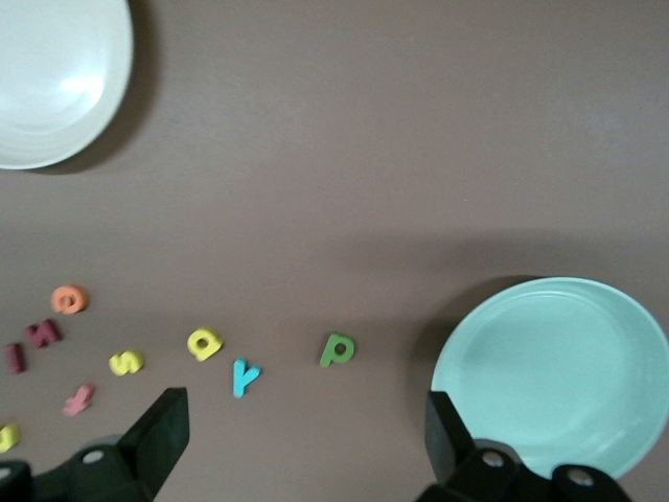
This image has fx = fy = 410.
- fingers to the green plate at pixel 551,374 how far
In centimeters, please. Round it.
- 28 cm.
- From the wrist camera view, how far is the green letter at pixel 337,350 from the fingertips? In centimeters, please. Round it.
- 20 cm.
